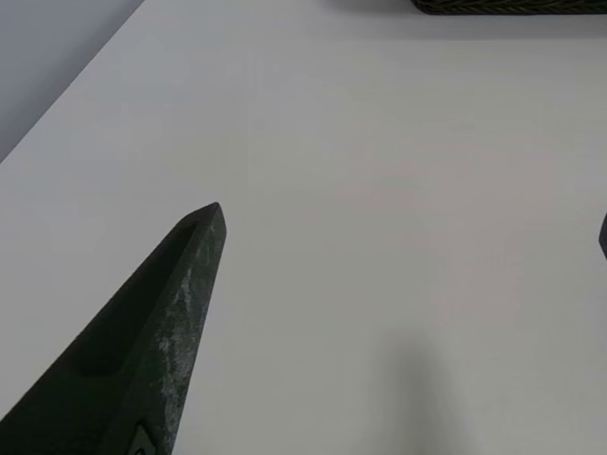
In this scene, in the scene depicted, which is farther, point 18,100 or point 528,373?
point 18,100

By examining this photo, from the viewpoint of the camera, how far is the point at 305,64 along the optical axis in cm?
38.8

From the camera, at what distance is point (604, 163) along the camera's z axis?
0.880ft

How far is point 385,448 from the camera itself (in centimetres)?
17.3

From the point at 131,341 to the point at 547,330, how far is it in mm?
174

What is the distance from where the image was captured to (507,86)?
13.32 inches

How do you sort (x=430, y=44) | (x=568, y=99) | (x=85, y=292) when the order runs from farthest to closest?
(x=430, y=44)
(x=568, y=99)
(x=85, y=292)

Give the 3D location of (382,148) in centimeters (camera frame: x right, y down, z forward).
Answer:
(4.8, -4.7, 30.0)

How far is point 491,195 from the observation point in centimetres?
26.0

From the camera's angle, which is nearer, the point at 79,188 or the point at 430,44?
the point at 79,188

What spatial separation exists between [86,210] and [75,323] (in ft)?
0.253

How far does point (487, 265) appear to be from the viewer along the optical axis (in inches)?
8.90

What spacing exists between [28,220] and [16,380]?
10.2cm

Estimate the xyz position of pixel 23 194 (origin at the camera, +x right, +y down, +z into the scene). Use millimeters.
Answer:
(-154, -18, 304)

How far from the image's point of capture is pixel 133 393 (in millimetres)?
75

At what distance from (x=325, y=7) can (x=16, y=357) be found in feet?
1.234

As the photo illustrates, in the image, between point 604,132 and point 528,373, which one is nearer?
point 528,373

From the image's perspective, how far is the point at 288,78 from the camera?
0.374 m

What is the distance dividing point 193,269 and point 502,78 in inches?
12.39

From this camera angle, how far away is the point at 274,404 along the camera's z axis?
0.191 metres

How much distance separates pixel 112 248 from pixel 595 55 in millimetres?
357

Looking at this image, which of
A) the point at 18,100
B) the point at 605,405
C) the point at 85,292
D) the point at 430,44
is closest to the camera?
the point at 605,405

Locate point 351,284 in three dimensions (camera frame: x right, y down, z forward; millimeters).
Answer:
(23, 26, 228)
